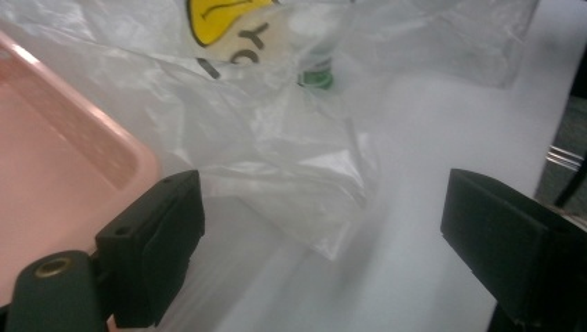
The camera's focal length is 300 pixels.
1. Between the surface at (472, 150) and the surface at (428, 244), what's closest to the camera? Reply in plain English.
The surface at (428, 244) is nearer the lens.
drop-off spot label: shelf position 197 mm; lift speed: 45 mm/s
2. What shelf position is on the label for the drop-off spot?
197 mm
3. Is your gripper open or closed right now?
Open
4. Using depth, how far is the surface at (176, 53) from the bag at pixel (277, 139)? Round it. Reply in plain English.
Roughly 13 cm.
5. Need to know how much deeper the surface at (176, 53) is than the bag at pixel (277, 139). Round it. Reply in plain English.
That's about 4 cm.
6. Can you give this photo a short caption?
Clear plastic bag on a white table
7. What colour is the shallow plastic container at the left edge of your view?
Pinkish peach
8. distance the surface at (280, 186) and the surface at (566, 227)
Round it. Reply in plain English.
About 16 cm, straight-line.
